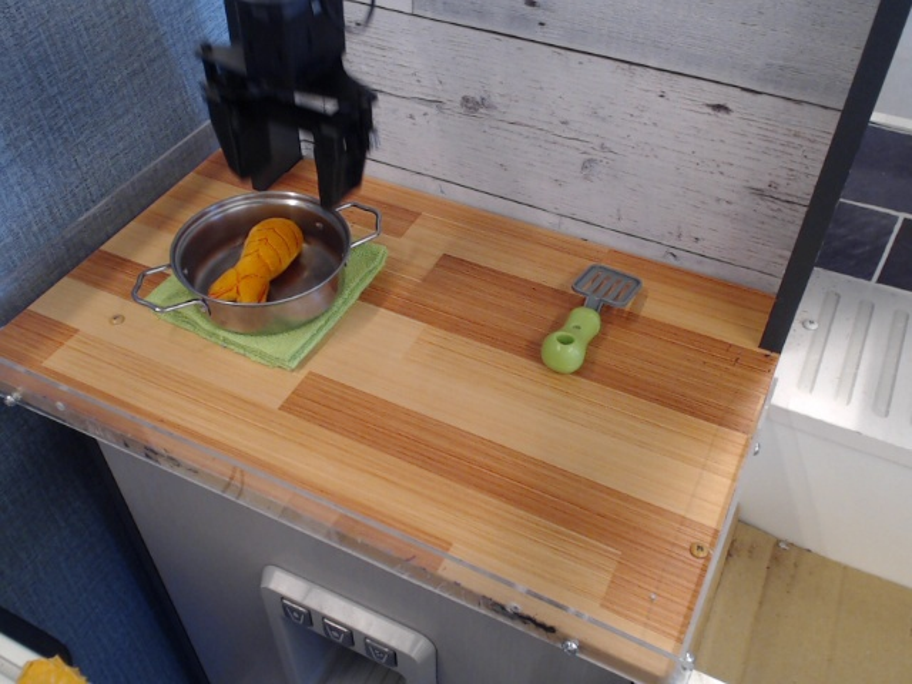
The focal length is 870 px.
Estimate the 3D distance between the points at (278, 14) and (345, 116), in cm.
5.3
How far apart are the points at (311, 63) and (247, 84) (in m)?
0.049
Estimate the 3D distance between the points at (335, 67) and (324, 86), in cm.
2.0
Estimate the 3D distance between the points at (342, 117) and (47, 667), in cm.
27.0
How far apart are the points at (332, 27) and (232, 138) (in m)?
0.077
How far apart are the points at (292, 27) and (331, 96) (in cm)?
3.4
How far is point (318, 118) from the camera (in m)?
0.424
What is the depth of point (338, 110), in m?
0.416
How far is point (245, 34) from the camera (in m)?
0.403
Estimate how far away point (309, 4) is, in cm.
39.9
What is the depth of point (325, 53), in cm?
42.4
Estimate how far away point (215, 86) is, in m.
0.437
